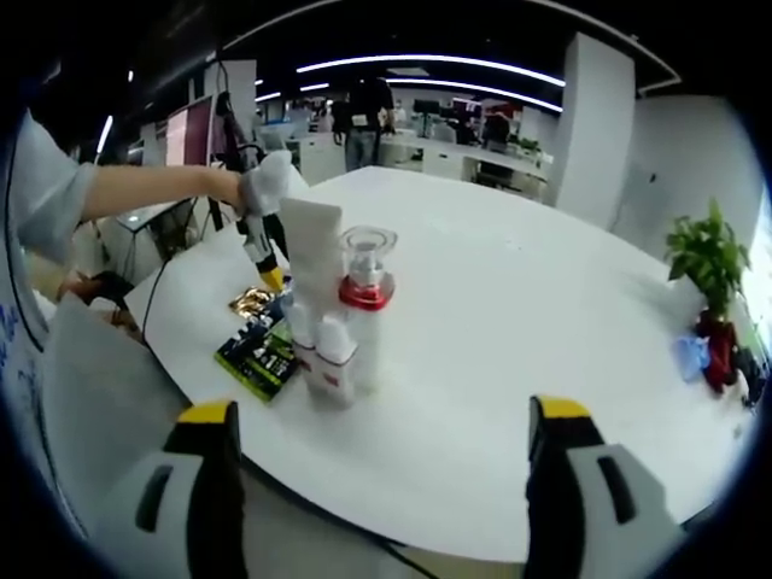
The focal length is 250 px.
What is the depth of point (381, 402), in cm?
24.2
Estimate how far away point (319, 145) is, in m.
2.558
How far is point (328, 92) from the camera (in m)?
3.798
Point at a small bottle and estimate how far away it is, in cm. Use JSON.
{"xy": [335, 349], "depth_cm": 18.4}
